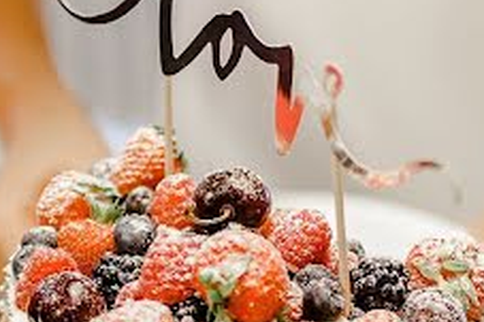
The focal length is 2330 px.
Q: How wide must the gripper open to fit around the strawberry at (242, 276), in millimetres?
A: 30 millimeters
Q: Depth estimate for the strawberry at (242, 276), please. Report lengths in millimetres.
A: 812 millimeters
Q: Where along the depth axis is the cursive 'love' topper, counting from the camera, in millimetres?
A: 803 millimeters
